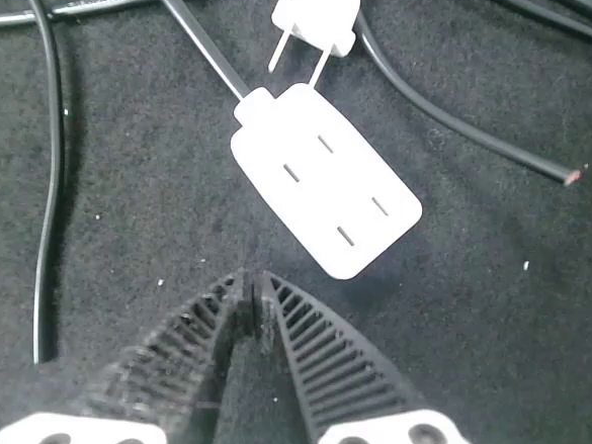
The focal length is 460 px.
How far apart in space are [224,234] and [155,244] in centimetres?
2.1

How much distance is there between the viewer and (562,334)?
0.446 ft

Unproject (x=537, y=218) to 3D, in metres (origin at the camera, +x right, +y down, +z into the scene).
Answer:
(0.071, -0.001, 0.138)

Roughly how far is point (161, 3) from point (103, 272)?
0.08m

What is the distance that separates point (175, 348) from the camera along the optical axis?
0.10 m

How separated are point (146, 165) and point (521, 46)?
0.390ft

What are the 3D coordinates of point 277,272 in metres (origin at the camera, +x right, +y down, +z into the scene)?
(-0.005, 0.015, 0.135)

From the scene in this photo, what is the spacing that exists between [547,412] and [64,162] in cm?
15.9

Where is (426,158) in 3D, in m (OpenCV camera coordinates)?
(0.039, -0.019, 0.139)

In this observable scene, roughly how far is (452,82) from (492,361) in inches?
3.27

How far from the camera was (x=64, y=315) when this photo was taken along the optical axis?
0.13 metres

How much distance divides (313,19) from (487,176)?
69mm

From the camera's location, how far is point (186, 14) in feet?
0.45

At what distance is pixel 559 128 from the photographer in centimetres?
14.0

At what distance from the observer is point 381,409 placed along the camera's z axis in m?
0.08

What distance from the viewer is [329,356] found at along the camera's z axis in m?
0.10

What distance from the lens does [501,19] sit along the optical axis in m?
0.14

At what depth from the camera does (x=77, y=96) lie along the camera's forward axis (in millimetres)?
138
